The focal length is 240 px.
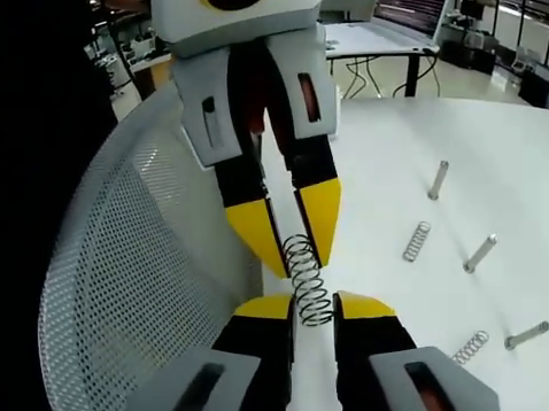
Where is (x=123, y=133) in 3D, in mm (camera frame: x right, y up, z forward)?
(-151, 65, 198)

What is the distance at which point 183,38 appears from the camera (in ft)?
0.267

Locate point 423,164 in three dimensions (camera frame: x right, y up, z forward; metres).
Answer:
(0.230, 0.062, 0.324)

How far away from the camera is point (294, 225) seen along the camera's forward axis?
0.945 feet

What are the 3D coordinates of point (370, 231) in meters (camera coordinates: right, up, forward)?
(0.109, -0.031, 0.263)

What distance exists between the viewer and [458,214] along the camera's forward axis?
0.822ft

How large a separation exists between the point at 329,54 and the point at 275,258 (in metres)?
0.394

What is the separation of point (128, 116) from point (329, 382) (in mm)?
315

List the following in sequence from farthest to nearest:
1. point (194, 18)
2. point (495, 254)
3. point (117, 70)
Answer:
point (117, 70)
point (495, 254)
point (194, 18)

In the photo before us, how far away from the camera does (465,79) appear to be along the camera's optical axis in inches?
100.63

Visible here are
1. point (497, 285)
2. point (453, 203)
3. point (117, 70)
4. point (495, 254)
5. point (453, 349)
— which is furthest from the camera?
point (117, 70)

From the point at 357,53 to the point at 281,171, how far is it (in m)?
0.266

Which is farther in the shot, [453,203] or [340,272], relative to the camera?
[453,203]

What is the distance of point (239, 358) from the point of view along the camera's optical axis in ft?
0.197

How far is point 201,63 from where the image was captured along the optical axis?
0.345ft

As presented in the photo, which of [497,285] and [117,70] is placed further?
[117,70]

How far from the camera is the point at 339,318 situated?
0.085 metres

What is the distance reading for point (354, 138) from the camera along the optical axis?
0.392 m

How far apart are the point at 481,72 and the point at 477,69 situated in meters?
0.127

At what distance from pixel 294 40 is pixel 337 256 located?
0.210 meters

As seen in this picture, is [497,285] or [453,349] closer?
[453,349]

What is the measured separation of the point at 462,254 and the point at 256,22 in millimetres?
292

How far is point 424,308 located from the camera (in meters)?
0.189
